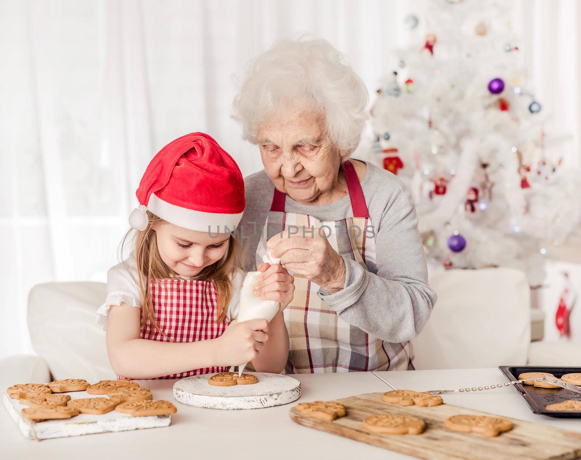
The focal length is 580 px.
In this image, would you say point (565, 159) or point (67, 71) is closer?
point (67, 71)

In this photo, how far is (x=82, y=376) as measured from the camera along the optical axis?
1979 mm

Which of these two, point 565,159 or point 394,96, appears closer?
point 394,96

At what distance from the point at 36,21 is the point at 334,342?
2.47 metres

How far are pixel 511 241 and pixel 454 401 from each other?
2.37m

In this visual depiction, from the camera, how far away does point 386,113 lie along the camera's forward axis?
134 inches

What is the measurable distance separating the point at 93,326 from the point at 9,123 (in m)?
1.66

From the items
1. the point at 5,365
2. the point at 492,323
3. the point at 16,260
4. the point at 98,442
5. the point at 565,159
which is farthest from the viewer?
the point at 565,159

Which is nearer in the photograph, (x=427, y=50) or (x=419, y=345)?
(x=419, y=345)

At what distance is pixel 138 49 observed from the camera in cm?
336

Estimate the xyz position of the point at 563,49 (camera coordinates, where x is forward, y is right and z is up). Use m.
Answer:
(4.73, 2.20, 1.46)

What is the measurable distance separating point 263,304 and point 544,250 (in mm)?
2711

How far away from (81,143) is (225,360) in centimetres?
237

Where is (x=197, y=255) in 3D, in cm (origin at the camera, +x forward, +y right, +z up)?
(147, -23, -7)

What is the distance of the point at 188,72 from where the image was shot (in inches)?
139

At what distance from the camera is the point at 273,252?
1318mm

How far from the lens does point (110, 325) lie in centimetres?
144

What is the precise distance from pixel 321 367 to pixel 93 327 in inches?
31.5

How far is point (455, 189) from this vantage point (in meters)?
3.29

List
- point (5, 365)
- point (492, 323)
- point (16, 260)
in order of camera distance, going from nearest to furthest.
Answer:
point (5, 365) < point (492, 323) < point (16, 260)

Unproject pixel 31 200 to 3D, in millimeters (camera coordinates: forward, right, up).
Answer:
(3174, -1404, 161)

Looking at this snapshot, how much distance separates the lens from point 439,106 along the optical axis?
11.0 feet

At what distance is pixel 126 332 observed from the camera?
143 cm
